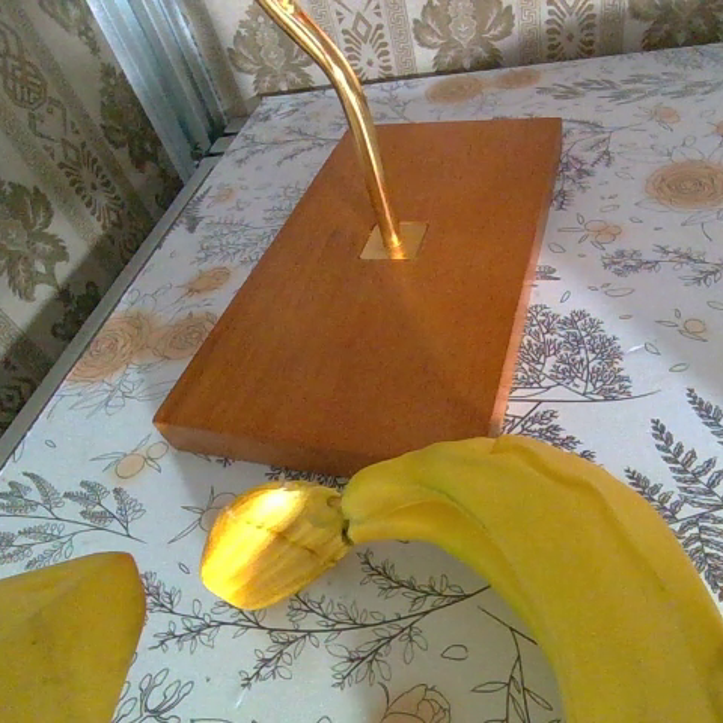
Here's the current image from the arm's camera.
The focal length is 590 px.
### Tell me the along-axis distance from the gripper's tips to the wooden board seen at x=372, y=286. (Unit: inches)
6.1 in

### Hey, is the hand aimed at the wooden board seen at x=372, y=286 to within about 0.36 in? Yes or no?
No

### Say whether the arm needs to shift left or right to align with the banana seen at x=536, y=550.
Right

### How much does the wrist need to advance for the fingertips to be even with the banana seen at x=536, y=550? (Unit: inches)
0.5 in

